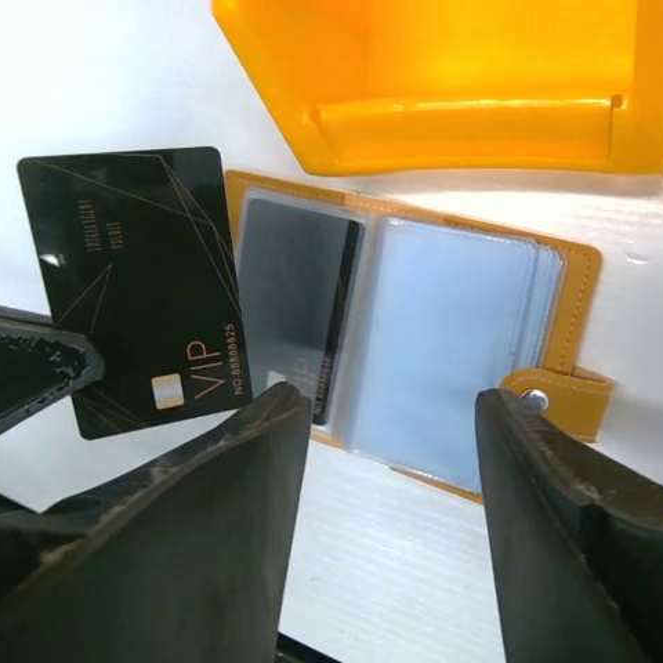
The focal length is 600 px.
[request] With respect to the dark credit card at (126, 207), does a rightward slide of the gripper in the camera image move it away from it or toward it?
[reply] away from it
[request] Which of the image's two halves, left or right, should you print if you want the part of the card holder at (463, 293) in the print?
[reply] right
